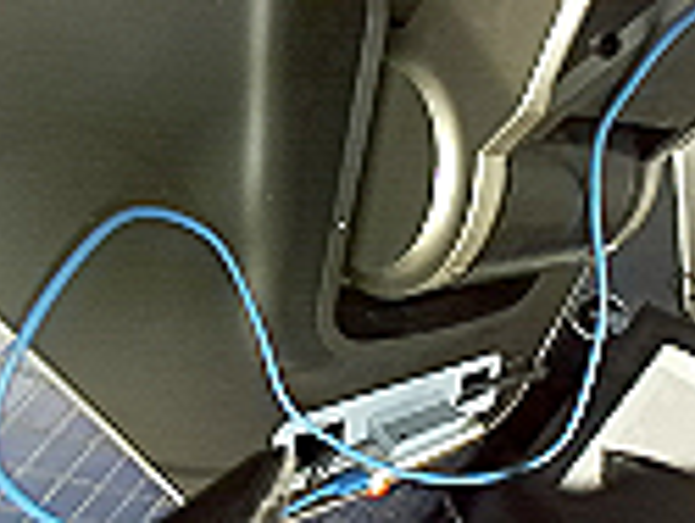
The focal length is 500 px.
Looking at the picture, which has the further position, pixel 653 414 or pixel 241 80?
pixel 653 414

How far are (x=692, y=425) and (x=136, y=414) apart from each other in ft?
3.821

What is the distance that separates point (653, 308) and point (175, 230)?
1.222 metres

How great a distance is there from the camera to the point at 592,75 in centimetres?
17.7

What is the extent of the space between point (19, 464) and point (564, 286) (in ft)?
2.038

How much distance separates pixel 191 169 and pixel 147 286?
5.6cm

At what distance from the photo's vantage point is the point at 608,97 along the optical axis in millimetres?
198

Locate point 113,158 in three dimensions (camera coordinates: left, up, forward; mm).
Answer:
(95, 42, 204)

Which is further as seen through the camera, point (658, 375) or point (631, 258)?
point (631, 258)

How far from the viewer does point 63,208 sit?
0.198 meters

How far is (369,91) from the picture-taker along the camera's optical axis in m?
0.218

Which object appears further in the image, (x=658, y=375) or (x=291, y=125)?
(x=658, y=375)

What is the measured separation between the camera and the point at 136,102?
0.663 ft

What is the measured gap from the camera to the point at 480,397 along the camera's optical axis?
41.7 centimetres

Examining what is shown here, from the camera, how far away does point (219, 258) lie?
0.242 m

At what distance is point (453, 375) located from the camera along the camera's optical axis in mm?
385

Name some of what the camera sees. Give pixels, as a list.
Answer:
- blue cable (241,292)

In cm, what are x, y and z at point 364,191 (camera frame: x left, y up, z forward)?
(-0.8, 3.3, 24.0)
